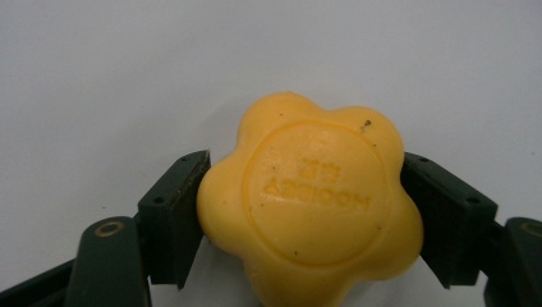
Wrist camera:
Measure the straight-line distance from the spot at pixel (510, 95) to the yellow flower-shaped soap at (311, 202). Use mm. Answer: 119 millimeters
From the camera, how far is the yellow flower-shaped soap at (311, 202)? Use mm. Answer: 63 millimeters
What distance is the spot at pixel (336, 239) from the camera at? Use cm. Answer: 6.3 centimeters
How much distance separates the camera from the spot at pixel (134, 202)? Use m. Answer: 0.105 meters
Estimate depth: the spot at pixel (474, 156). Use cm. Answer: 11.4 centimeters
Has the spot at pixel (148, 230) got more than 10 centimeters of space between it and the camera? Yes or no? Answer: no
